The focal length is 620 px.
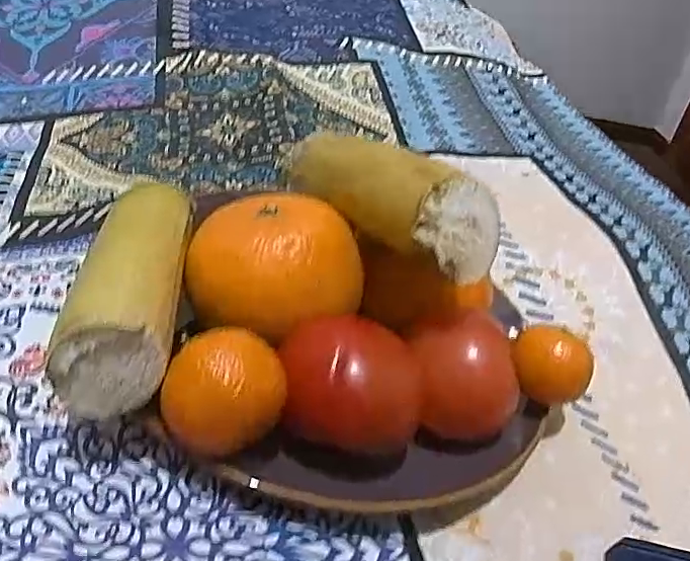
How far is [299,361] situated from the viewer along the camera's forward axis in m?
0.187

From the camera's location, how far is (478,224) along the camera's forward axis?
201mm

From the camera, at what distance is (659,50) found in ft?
6.202

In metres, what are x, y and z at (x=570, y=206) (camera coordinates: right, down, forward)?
(0.141, -0.051, 0.373)

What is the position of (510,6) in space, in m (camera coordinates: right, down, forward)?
(0.478, -0.794, 1.614)

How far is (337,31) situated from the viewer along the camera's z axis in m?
0.489

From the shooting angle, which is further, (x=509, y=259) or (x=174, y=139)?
(x=174, y=139)

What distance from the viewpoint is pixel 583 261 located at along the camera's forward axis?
1.074ft

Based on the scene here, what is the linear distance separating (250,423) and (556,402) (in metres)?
0.124

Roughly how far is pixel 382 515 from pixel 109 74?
1.190 ft

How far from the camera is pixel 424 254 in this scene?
0.199m

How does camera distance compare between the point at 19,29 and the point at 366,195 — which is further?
the point at 19,29

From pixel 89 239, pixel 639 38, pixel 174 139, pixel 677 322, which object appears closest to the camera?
pixel 89 239

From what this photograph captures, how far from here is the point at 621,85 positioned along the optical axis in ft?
6.445

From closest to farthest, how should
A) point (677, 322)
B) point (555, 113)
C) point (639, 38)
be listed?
point (677, 322) → point (555, 113) → point (639, 38)

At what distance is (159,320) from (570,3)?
1869 millimetres

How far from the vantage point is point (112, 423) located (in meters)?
0.199

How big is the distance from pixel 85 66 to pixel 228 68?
105mm

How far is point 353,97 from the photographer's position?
0.439m

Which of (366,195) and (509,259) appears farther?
(509,259)

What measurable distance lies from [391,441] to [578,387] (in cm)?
9.0

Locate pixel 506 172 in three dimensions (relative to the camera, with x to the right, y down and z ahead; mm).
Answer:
(108, -75, 406)

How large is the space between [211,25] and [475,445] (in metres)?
0.383
